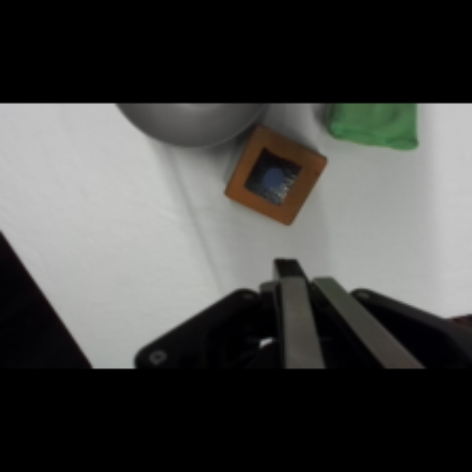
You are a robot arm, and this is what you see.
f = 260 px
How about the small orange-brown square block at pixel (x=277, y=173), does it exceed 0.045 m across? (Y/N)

Y.

